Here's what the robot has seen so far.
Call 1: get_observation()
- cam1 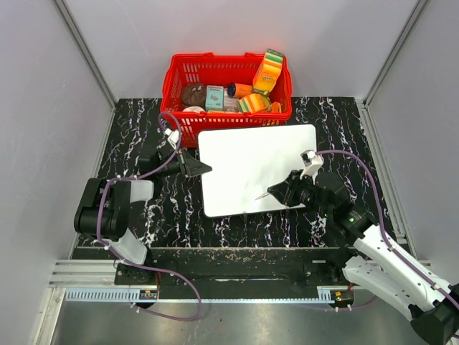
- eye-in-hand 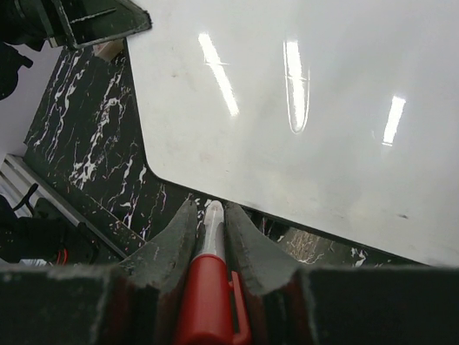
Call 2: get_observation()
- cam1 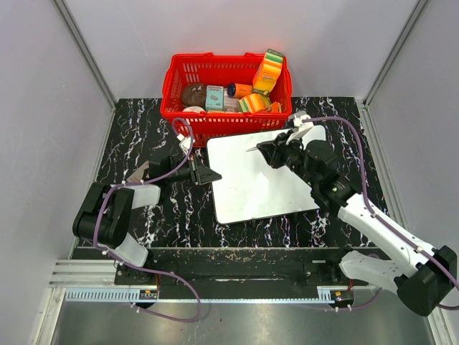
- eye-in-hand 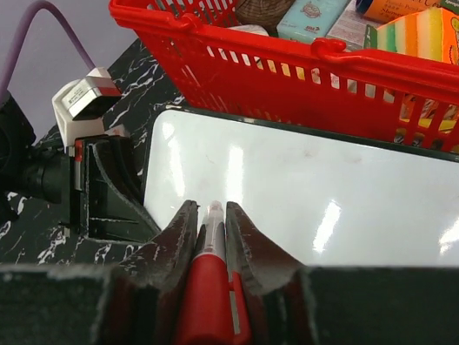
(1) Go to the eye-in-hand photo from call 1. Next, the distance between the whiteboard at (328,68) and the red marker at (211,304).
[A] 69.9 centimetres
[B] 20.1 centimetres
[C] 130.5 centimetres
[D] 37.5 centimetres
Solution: B
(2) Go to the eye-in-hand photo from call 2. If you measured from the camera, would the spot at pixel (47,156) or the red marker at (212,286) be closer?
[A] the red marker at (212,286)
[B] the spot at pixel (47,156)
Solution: A
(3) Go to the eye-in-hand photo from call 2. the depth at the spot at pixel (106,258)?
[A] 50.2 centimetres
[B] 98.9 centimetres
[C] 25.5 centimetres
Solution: A
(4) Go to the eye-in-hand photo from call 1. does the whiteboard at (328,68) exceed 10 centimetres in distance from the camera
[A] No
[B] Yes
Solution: B
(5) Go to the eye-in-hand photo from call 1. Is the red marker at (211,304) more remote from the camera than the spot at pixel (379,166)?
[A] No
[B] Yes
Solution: A
